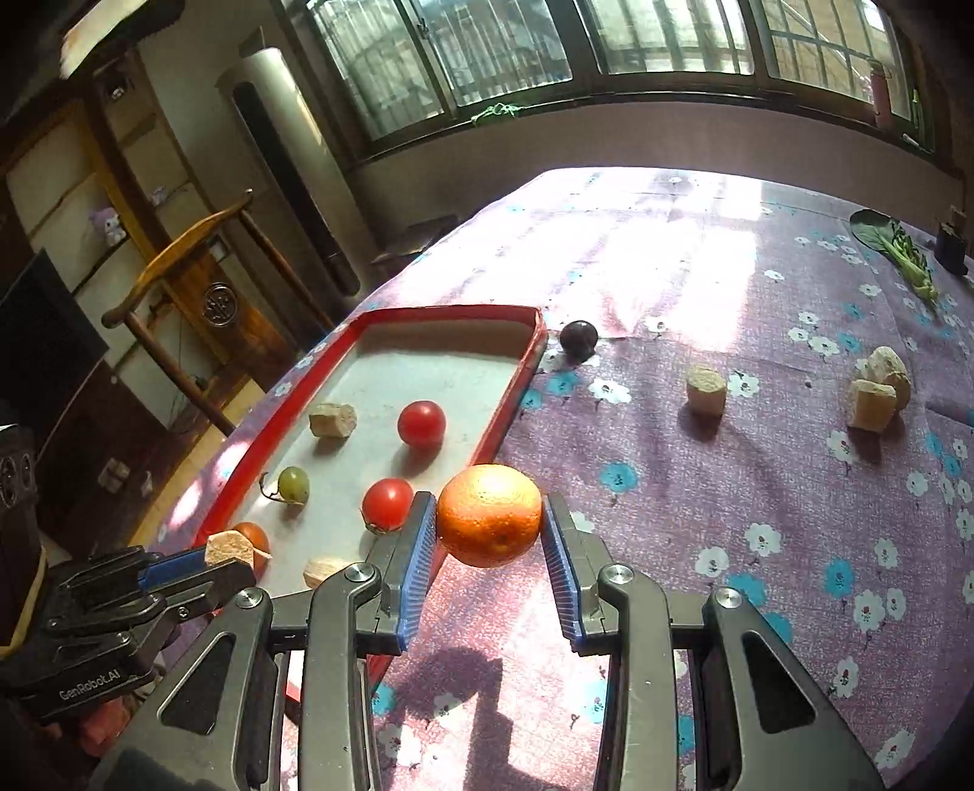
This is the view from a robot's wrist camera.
> I'd like to know the width of the red tomato near (x=420, y=421). Give it in centimeters. Return JSON.
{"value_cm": 3.1}
> Which is at less depth: the orange near (x=488, y=509) or the green grape? Return JSON.
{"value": "orange"}
> Depth estimate for the red tomato near (x=420, y=421), please. Give it in centimeters. Return JSON.
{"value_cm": 23.5}
> Distance from the green grape near (x=292, y=482) to the orange near (x=488, y=509) (centimeters)? Return JSON.
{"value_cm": 19.6}
